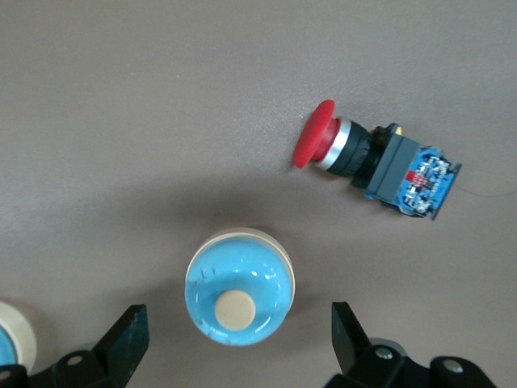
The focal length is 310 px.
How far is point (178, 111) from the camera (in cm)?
18.0
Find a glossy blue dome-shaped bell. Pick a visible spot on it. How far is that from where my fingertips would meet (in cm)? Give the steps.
Where the fingertips would meet: pixel (239, 309), depth ≈ 16.4 cm
Glossy blue dome-shaped bell: pixel (241, 296), depth ≈ 15.3 cm
Ahead = object depth − fingertip depth = 15.3 − 16.4 = -1.1 cm
Right of the fingertips ≈ 0.1 cm
Down from the fingertips ≈ -1.0 cm
Distance = √(ahead² + right² + down²) = √((-1.1)² + 0.1² + (-1.0)²) = 1.5 cm
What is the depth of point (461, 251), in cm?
18.7
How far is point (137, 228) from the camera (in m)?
0.188
